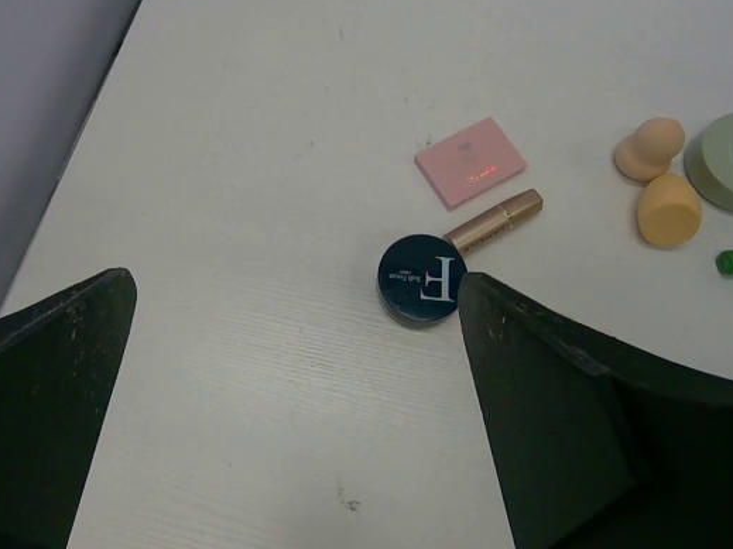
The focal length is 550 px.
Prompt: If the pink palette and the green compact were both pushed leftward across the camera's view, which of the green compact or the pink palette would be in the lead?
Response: the pink palette

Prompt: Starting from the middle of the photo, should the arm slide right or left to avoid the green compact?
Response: left

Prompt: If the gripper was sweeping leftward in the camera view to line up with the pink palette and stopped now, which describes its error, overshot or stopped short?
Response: overshot

